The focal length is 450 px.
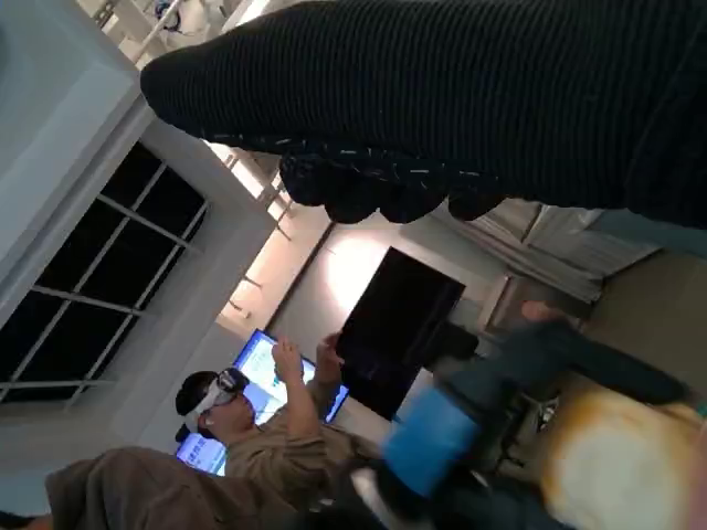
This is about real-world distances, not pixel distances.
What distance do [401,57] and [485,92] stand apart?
0.016 m

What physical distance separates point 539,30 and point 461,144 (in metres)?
0.021

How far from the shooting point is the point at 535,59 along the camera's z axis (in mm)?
72

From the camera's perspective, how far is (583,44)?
0.227 feet

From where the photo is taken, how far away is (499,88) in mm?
75

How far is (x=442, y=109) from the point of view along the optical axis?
0.078m

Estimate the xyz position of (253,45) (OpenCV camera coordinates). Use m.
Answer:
(-0.020, -0.043, 0.088)

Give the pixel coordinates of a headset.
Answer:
(229, 382)

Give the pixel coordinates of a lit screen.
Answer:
(259, 370)

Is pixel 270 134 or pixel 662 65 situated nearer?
pixel 662 65

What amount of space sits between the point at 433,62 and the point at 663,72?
0.035 m

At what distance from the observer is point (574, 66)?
70 millimetres

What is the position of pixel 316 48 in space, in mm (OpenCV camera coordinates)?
(-7, -41, 84)

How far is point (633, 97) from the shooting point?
6.6 cm

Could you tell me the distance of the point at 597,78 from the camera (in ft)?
0.226

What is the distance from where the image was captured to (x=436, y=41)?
77 mm
